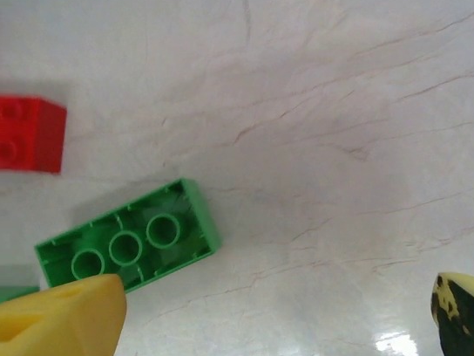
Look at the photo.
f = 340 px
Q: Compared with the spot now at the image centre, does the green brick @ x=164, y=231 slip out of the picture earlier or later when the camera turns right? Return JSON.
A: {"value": "earlier"}
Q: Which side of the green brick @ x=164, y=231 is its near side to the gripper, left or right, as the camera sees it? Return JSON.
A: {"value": "right"}
